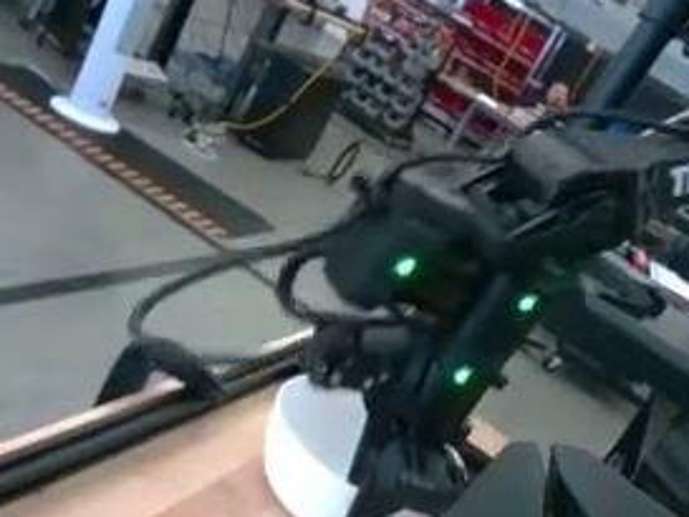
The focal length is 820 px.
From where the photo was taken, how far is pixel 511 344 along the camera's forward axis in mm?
469

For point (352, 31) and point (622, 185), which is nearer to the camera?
point (622, 185)

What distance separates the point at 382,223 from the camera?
0.45 meters

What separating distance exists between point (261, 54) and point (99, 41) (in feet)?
3.63

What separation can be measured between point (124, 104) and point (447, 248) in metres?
4.01

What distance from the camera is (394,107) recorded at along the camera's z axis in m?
5.29

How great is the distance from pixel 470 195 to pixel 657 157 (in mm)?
112

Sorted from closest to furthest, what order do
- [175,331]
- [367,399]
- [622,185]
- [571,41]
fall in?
[622,185] → [367,399] → [175,331] → [571,41]

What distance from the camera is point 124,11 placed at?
3549 mm

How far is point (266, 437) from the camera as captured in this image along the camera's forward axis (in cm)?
60.3

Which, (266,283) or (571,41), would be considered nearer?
(266,283)

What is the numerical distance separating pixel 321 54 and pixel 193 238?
6.795 ft

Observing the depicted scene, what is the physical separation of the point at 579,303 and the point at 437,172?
60.0 cm

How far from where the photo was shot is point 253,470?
0.60 metres

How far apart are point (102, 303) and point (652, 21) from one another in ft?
6.10

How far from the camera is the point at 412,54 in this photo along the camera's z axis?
16.894 feet

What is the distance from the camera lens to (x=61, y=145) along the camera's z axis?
11.129 feet

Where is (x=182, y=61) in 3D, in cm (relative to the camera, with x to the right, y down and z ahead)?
(-83.2, -103.6, 464.7)

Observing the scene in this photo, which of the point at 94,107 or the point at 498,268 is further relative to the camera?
the point at 94,107

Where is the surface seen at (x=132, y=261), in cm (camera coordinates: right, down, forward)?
(-67.2, 1.5, 279.4)

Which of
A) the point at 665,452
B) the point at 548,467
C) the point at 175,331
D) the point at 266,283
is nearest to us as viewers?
the point at 548,467

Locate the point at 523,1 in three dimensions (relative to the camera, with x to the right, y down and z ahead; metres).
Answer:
(1.107, -1.569, 5.041)

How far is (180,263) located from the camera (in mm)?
2935
